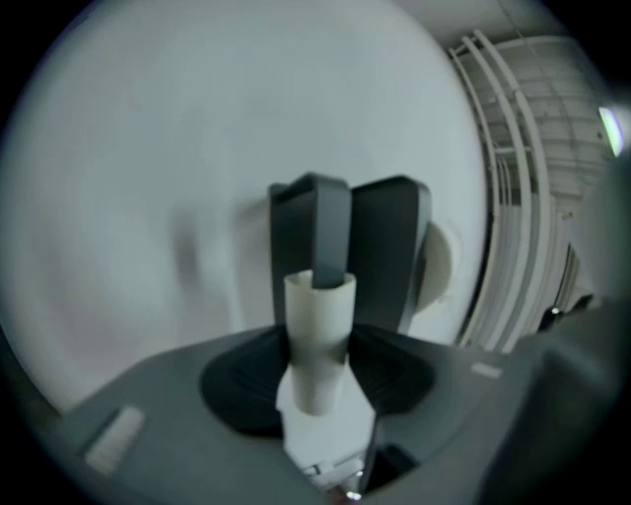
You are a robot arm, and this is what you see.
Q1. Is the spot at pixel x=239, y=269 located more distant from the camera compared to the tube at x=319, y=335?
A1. Yes.

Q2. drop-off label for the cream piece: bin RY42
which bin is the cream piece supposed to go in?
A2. it's supposed to go in bin RY42.

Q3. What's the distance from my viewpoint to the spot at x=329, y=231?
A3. ~7.1 centimeters.

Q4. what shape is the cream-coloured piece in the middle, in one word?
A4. cylindrical

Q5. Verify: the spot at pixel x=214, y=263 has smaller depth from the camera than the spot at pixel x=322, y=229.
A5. No.

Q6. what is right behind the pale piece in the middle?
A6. dark grey upright panels

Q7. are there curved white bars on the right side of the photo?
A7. yes, there are

